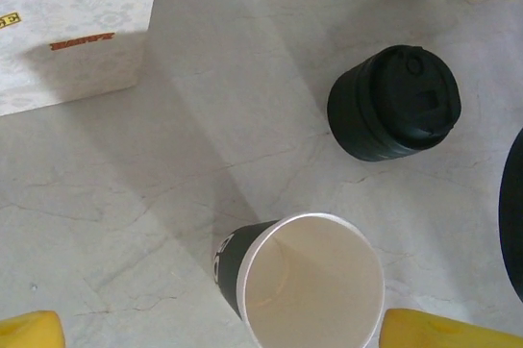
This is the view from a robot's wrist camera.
Query: Is the cup a place that the white paper bag at x=39, y=23 reaches by moving closer to the camera or farther from the camera?
Result: farther
Query: Pretend the robot grabs the cup and brings it to the white paper bag at x=39, y=23. Does the gripper carry it left or right in the frame?
Result: left
Query: Relative to the photo, should the cup be pushed down or up so it arrives at the white paper bag at x=39, y=23?
Result: up
